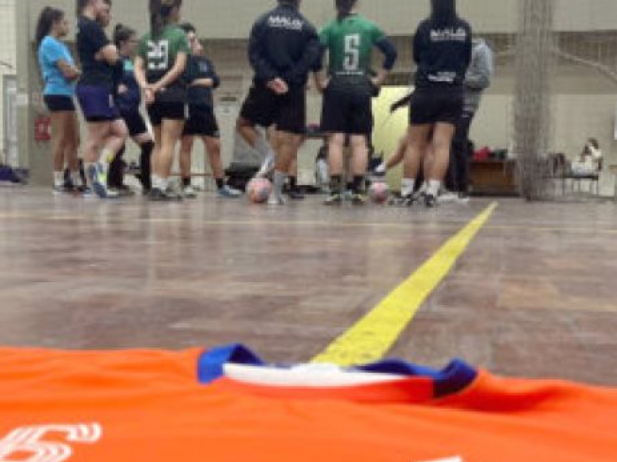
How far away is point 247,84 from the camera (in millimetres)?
16474

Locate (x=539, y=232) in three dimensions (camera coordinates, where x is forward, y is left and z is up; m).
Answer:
(4.61, -1.35, -0.01)

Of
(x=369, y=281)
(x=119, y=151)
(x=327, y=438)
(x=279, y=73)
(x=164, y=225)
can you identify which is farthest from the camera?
(x=119, y=151)

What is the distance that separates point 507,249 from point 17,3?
14.0 m

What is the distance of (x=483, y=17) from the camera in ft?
48.4

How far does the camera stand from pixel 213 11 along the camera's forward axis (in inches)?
615

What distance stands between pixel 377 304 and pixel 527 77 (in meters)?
7.80

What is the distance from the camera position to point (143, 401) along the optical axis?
1.01 meters

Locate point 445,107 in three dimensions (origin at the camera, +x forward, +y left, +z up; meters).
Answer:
(7.18, -1.26, 1.14)

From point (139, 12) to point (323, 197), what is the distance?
7.67m

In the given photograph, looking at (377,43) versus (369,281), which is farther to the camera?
(377,43)

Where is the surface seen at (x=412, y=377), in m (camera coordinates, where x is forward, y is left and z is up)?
(1.06, -0.14, -0.20)

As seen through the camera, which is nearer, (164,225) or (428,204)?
(164,225)

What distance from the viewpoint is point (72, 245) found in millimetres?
3362

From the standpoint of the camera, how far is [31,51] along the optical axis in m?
14.7

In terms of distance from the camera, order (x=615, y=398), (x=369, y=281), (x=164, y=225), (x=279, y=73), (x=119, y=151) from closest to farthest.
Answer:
(x=615, y=398) → (x=369, y=281) → (x=164, y=225) → (x=279, y=73) → (x=119, y=151)

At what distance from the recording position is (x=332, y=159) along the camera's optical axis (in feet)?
24.1

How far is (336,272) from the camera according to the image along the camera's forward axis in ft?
8.59

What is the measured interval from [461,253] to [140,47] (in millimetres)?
5334

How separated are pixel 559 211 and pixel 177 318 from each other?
6.19 meters

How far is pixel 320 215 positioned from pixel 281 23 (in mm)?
2125

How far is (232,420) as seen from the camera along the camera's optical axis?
92 cm

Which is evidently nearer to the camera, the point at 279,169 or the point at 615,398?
the point at 615,398
